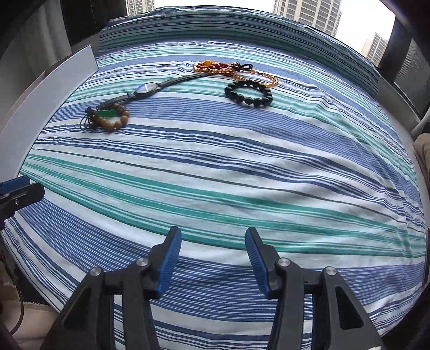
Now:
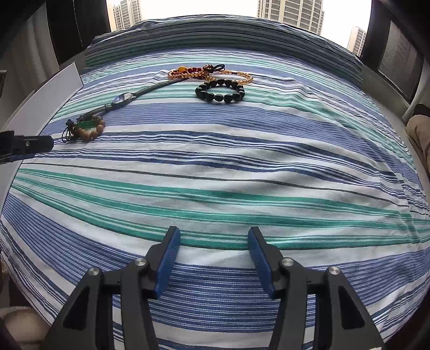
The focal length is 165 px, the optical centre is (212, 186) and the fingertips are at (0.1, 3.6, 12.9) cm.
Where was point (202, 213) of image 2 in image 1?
[238, 217]
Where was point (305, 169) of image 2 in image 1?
[324, 182]
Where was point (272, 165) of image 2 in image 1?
[297, 176]
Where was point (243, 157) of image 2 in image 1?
[273, 166]
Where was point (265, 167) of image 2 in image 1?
[291, 177]
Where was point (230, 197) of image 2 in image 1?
[261, 204]
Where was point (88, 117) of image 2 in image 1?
[110, 105]
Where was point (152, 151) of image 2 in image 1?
[186, 151]
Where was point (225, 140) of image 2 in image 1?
[257, 147]
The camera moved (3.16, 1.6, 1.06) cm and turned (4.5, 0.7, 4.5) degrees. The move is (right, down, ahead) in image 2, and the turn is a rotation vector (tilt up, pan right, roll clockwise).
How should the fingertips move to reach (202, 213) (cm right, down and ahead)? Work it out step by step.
Match in image 1: (238, 217)
Lens distortion: small
Corrected for the turn = (238, 217) rotated by (-4.5, -0.7, -4.5) degrees = (239, 228)
Parallax in x = 239 - 202 = 37 px
Pixels from centre = 239 - 212 = 27 px
Depth = (focal length × move right - pixels from centre × move ahead) / parallax = (165 × 3.16 - 27 × 1.06) / 37 = (521.4 - 28.62) / 37 = 492.78 / 37 = 13.3 cm
Right of the camera = (x - centre x) × depth / focal length = (202 - 212) × 13.3 / 165 = -0.8 cm
Down from the camera = (y - centre y) × depth / focal length = (213 - 186) × 13.3 / 165 = 2.2 cm
From the fingertips = (right, down, depth) - fingertips = (-0.8, 2.2, 13.3) - (0.1, 3.6, 12.9) = (-0.9, -1.4, 0.4) cm
Between the fingers? maybe
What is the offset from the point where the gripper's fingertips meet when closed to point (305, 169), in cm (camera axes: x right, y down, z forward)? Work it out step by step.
Match in image 1: (324, 182)
Lens distortion: noticeable, but triangulation still works here
Corrected for the turn = (324, 182) rotated by (-4.5, -0.7, -4.5) degrees = (321, 186)
Parallax in y = 186 - 169 = 17 px
Pixels from centre = 186 - 186 = 0 px
Depth = (focal length × move down - pixels from centre × move ahead) / parallax = (165 × 1.6 - 0 × 1.06) / 17 = (264 - 0) / 17 = 264 / 17 = 15.5 cm
Right of the camera ≈ 9.9 cm
Down from the camera ≈ -1.8 cm
From the fingertips = (right, down, depth) - fingertips = (9.9, -1.8, 15.5) - (0.1, 3.6, 12.9) = (9.8, -5.4, 2.6) cm
Between the fingers? no
